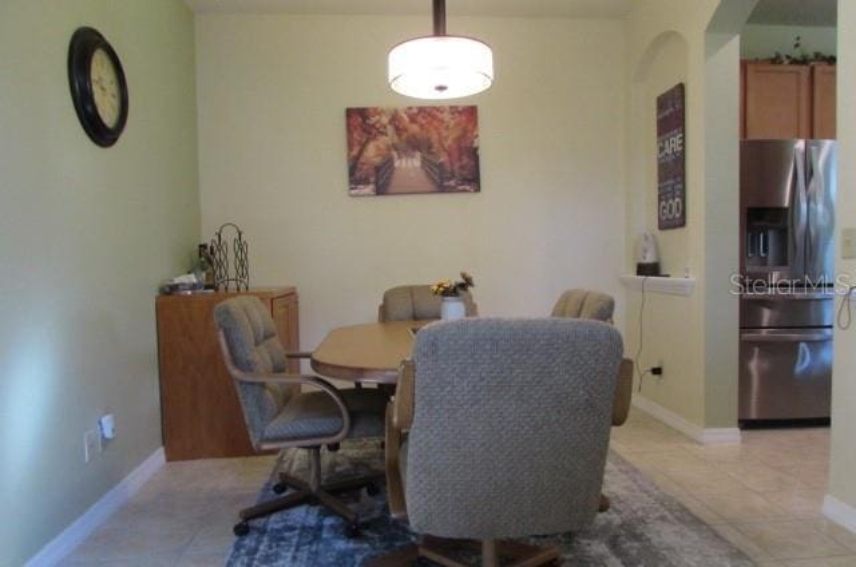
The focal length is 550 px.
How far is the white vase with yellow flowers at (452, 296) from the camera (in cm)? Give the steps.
Opposite edges: (460, 272), (460, 319)
Physical size ≈ 20.2 cm
Size in pixels = 319 - 272 = 47 px
Depth = focal length · physical size / size in pixels = 550 · 20.2 / 47 = 236.4 cm
